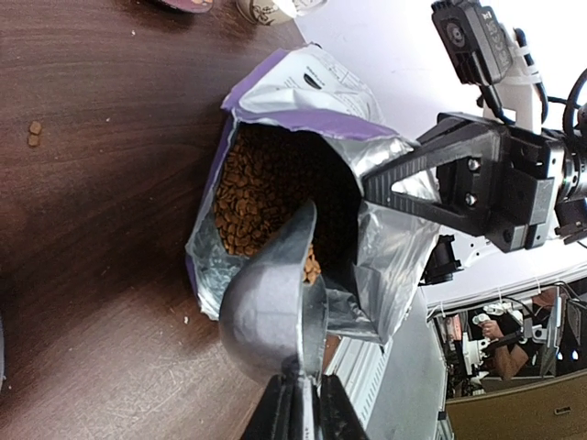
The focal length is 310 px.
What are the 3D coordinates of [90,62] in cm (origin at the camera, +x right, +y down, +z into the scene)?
(-17.0, -13.3, 18.3)

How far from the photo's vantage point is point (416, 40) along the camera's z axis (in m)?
0.60

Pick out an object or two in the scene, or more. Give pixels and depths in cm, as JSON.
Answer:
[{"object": "metal scoop", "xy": [271, 307], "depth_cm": 9.8}]

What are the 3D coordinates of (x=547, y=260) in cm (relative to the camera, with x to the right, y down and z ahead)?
(64.4, 8.2, 63.4)

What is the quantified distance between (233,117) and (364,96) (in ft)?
0.38

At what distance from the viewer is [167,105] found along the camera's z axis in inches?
9.72

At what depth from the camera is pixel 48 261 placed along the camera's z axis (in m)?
0.14

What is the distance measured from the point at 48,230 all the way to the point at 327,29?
2.515 ft

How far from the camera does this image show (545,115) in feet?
0.45

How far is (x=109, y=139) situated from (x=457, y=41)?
0.24 m

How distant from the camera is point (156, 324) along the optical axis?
0.614 ft

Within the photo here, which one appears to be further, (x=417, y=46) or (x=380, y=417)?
(x=417, y=46)

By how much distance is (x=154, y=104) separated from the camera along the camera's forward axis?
0.769 feet

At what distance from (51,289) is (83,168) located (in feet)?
0.27

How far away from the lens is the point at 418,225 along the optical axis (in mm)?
184

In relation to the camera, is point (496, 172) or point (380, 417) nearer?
point (496, 172)

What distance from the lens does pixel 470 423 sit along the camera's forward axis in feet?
7.26

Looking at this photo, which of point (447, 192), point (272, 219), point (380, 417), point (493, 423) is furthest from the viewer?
point (493, 423)
